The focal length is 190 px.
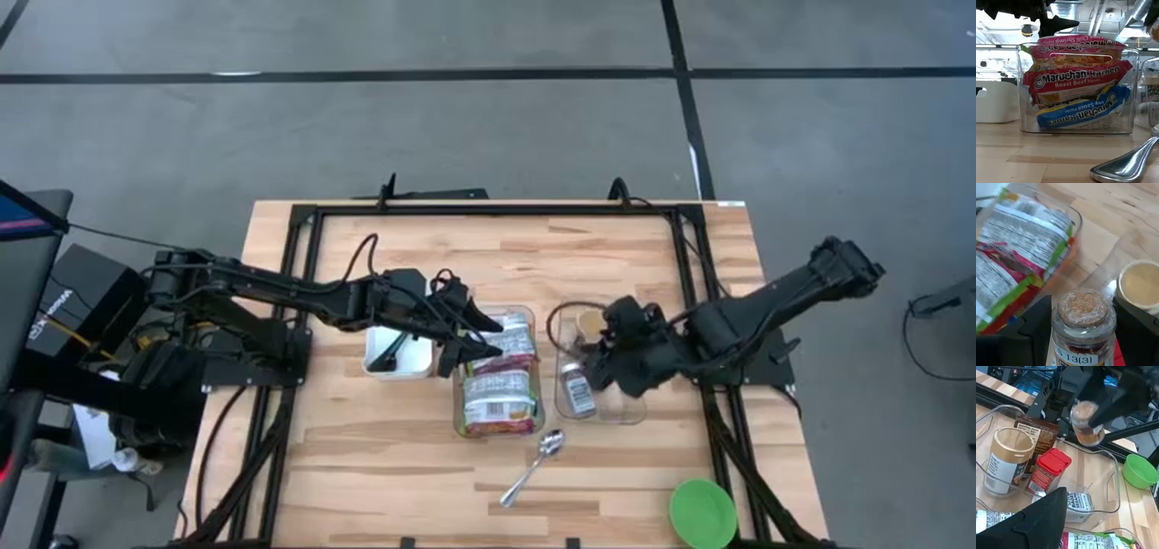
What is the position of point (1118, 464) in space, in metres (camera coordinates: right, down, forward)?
(0.167, 0.024, 0.599)

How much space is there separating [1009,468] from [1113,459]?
383 millimetres

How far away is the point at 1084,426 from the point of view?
0.242 metres

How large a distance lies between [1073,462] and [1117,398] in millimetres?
309

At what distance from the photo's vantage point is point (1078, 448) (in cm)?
57.7

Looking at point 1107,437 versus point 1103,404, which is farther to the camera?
point 1107,437

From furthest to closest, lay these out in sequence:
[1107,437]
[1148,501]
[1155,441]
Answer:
[1155,441] > [1107,437] > [1148,501]

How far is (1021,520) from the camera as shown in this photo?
0.225 feet

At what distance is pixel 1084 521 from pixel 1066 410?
371 millimetres

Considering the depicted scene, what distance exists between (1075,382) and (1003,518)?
375 millimetres

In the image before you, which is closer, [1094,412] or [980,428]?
[1094,412]

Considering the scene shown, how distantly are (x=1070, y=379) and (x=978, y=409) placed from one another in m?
0.250

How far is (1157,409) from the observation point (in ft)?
0.753

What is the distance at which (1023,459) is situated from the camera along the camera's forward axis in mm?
307

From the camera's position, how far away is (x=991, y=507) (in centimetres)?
33.4

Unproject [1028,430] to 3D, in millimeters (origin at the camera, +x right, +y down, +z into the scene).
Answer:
(-67, -48, 360)

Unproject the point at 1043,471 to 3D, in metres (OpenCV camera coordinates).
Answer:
(-0.040, 0.024, 0.339)

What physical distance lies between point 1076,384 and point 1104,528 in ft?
1.128

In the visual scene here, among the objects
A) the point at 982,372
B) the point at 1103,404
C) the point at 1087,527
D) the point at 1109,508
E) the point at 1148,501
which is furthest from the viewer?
the point at 982,372

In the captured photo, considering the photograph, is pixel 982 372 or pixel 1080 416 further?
pixel 982 372

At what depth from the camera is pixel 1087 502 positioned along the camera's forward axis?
35.9 centimetres

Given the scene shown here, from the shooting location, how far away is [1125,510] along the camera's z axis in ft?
1.491

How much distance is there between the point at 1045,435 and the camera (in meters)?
0.369
